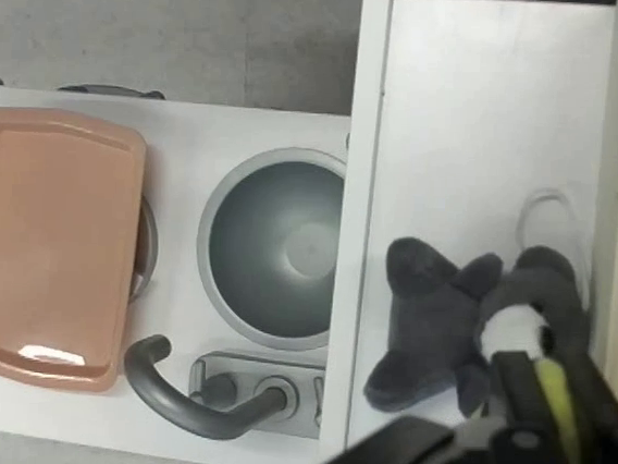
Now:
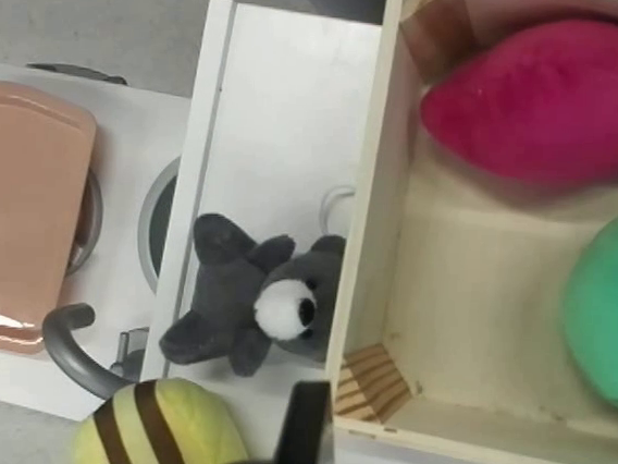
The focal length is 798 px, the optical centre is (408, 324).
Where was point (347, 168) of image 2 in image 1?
[543, 168]
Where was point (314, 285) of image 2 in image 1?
[542, 309]
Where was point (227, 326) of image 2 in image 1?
[442, 364]
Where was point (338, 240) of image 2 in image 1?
[547, 252]
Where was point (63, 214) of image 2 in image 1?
[119, 242]
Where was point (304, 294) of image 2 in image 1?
[539, 321]
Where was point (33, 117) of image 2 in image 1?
[76, 143]
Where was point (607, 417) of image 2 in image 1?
out of view
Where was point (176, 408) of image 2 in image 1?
hidden
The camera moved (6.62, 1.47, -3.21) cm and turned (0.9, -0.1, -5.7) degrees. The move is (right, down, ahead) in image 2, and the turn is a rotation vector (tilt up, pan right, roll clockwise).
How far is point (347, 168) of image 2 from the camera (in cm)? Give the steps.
Match in image 1: (543, 168)
Lens distortion: small
Without the rotation = (543, 168) rotated by (-0.9, 0.1, 5.7) degrees = (558, 195)
Parallax in x = 558 - 347 = 211 px
Pixels from centre = 558 - 408 = 150 px
Depth = (focal length · move right - pixels from centre · move ahead) / parallax = (798 · 6.62 - 150 · (-3.21)) / 211 = (5282.76 - (-481.5)) / 211 = 5764.26 / 211 = 27.3 cm
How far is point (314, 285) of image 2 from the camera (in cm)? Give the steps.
Match in image 1: (542, 309)
Lens distortion: small
Without the rotation = (542, 309) rotated by (-0.9, 0.1, 5.7) degrees = (544, 335)
Parallax in x = 544 - 314 = 230 px
Pixels from centre = 544 - 408 = 136 px
Depth = (focal length · move right - pixels from centre · move ahead) / parallax = (798 · 6.62 - 136 · (-3.21)) / 230 = (5282.76 - (-436.56)) / 230 = 5719.32 / 230 = 24.9 cm
